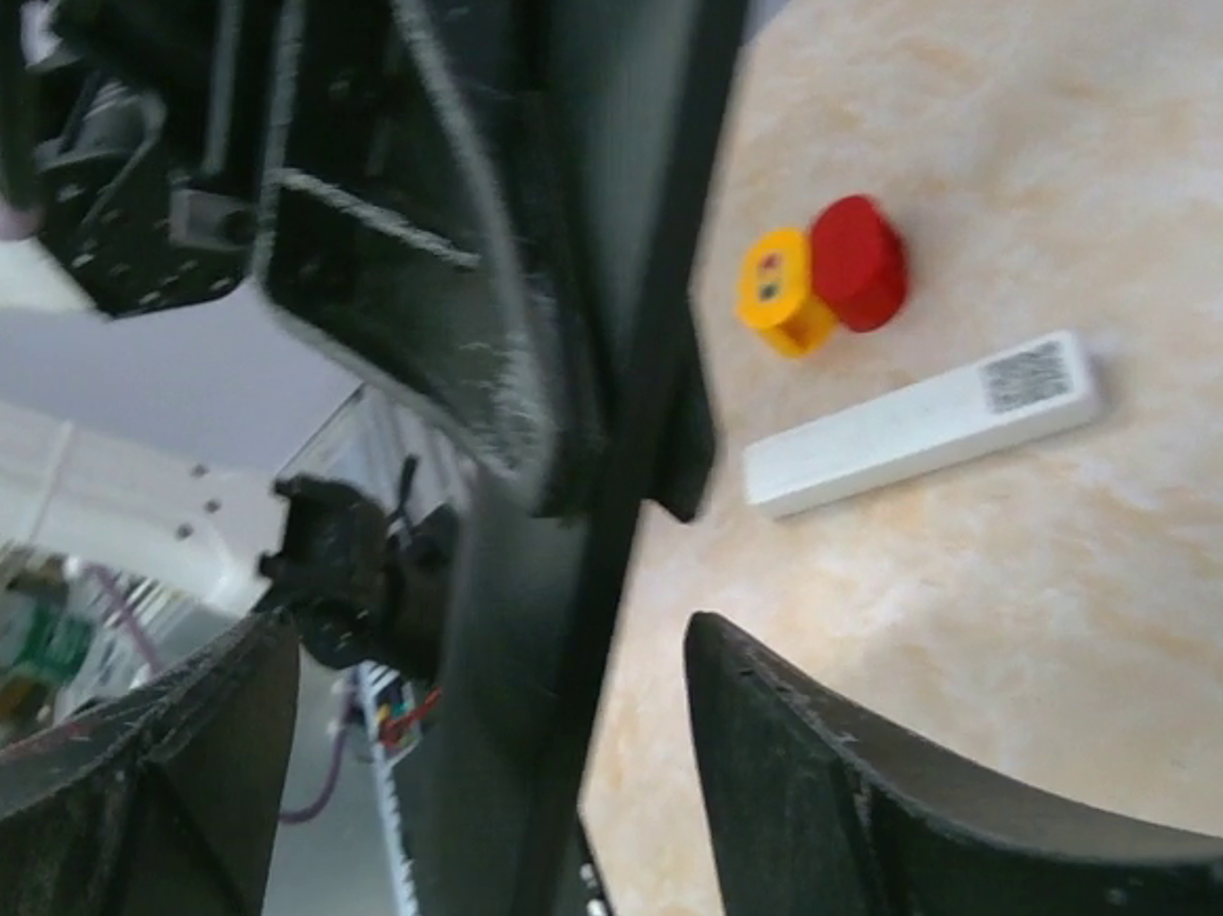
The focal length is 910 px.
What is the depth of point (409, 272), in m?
0.136
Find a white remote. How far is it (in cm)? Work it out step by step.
Pixel: (1019, 396)
Endpoints: (745, 487), (1090, 371)
Apparent span = sqrt((1090 - 745)^2 + (487 - 371)^2) = 364 px
Physical span ≈ 14.9 cm
Depth = focal length * physical span / apparent span = 910 * 14.9 / 364 = 37.2 cm
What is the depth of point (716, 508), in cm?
47.6
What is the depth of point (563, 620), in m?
0.123
